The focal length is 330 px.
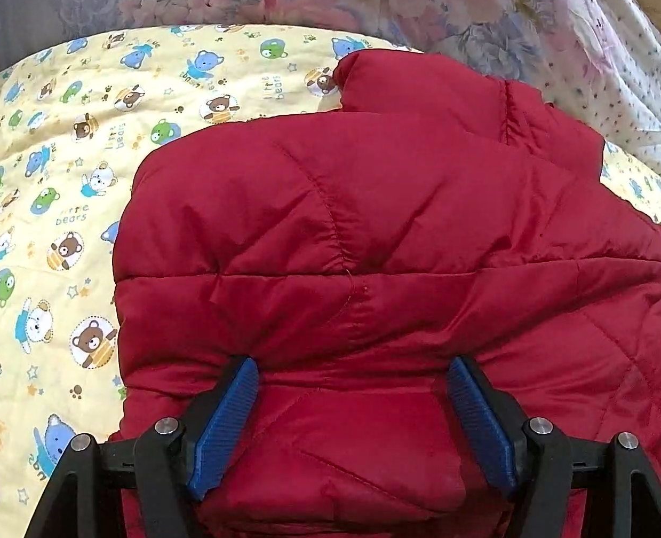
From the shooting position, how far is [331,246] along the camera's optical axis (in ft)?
0.344

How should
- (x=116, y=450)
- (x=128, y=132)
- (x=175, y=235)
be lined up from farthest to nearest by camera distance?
(x=128, y=132), (x=175, y=235), (x=116, y=450)

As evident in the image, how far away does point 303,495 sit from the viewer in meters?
0.080

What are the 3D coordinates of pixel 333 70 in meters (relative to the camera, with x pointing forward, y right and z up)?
(0.287, 0.001, 0.194)

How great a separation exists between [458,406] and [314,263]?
0.218ft

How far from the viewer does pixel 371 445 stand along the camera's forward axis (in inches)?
3.57

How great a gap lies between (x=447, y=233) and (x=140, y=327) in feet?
0.363

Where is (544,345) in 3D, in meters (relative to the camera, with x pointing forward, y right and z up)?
(0.106, 0.081, -0.029)

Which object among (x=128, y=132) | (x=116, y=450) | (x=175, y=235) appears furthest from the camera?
(x=128, y=132)

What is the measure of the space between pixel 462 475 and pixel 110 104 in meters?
0.386

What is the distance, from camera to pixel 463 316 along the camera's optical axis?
0.347 feet

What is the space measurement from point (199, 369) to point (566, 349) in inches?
5.41

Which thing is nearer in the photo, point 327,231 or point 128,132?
point 327,231

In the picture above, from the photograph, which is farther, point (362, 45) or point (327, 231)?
point (362, 45)

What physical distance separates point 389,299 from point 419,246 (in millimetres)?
20

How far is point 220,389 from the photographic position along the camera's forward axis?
0.090 metres

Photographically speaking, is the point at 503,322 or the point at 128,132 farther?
the point at 128,132

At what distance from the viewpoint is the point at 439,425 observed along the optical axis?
0.098m

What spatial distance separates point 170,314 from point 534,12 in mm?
483

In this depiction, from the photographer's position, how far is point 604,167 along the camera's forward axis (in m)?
0.360

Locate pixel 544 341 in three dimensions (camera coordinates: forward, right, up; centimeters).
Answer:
(10.6, 8.1, -2.8)

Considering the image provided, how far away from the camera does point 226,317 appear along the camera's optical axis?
10.4 cm

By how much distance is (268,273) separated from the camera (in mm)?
105
